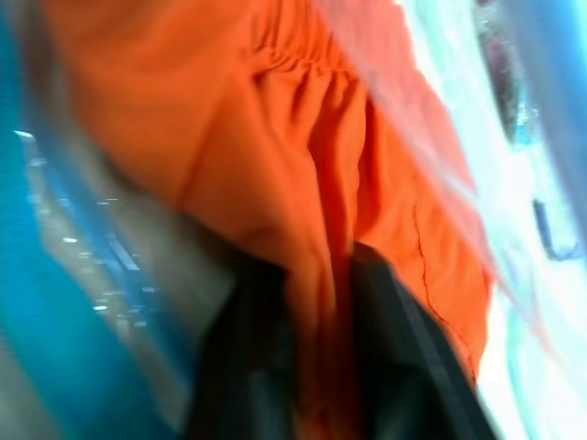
the depth at pixel 375,291? 66 millimeters
Does pixel 369,191 or pixel 49,274 sit farther from the camera? pixel 369,191
Which sits closer to the camera, pixel 282,59 or pixel 304,188, in this frame? pixel 304,188
